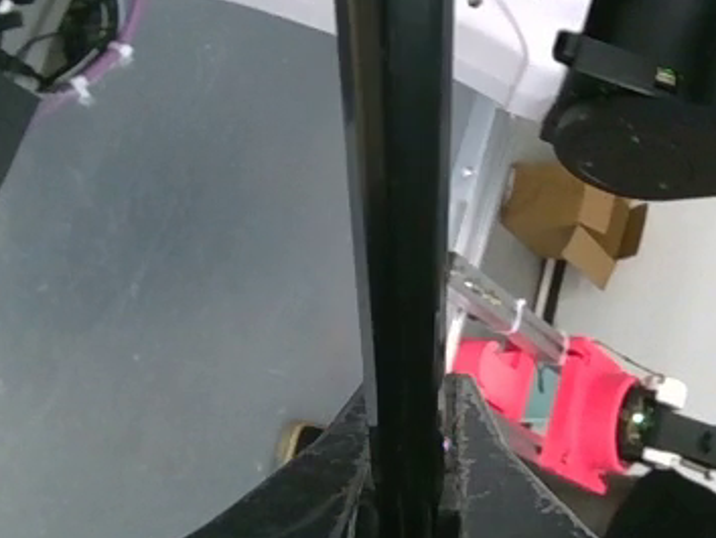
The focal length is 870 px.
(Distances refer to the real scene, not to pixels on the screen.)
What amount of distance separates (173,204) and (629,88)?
345 mm

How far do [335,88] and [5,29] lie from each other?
0.28 metres

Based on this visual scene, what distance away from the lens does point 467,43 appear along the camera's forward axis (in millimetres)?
322

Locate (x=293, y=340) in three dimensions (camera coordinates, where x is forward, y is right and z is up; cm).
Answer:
(66.2, -4.6, -5.2)

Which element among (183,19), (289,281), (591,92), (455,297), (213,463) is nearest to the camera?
(591,92)

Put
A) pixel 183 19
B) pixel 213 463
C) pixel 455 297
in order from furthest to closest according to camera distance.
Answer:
1. pixel 455 297
2. pixel 213 463
3. pixel 183 19

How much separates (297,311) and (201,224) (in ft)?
0.37

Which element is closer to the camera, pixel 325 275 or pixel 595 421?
pixel 325 275

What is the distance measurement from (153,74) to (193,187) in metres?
0.08

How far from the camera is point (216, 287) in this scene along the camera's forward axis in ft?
1.98

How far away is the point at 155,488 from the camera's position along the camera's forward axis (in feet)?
1.89

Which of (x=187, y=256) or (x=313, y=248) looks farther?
(x=313, y=248)

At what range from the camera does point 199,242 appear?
0.59m

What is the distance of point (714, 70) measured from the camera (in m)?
0.29

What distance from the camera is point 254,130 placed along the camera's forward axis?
619 millimetres

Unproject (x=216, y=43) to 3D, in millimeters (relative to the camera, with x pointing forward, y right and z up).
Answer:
(585, -91, 148)

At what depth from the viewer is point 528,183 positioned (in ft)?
8.14

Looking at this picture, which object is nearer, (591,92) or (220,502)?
(591,92)

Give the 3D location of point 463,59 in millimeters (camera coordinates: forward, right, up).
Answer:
(326, 40, 79)

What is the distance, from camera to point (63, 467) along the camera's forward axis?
0.53m

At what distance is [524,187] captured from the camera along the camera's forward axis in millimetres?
2490

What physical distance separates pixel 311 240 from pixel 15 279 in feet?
0.76

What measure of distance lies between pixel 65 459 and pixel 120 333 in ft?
0.25
